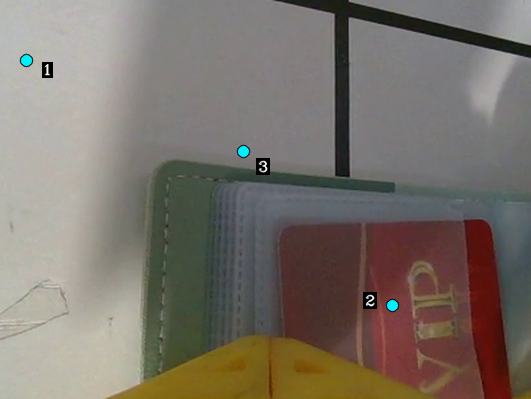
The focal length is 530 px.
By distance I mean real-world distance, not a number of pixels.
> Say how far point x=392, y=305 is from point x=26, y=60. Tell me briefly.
Straight line: 86 millimeters.
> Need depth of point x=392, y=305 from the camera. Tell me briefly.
110 millimeters or so.
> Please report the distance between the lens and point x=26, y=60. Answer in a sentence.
The depth is 96 millimeters.
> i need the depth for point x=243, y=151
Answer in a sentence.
That's 112 millimeters.
